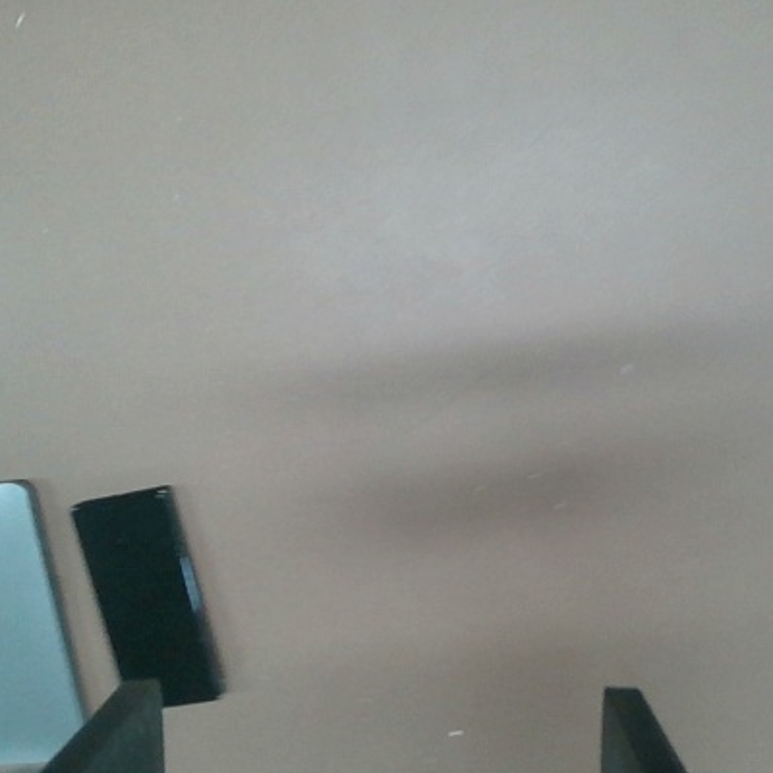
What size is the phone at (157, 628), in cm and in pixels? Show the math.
Physical size ≈ 15.9 cm
Edge pixels: (120, 495), (178, 703)
Size in the image = √((178 - 120)² + (703 - 495)²) = 216 px
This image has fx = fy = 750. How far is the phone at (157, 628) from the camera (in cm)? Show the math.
Depth = focal length · physical size / size in the image = 750 · 15.9 / 216 = 55.2 cm
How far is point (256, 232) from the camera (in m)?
0.475
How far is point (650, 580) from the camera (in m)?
0.507
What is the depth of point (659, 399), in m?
0.483
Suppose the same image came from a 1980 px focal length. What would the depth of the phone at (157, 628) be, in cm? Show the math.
Depth = focal length · physical size / size in the image = 1980 · 15.9 / 216 = 145.8 cm
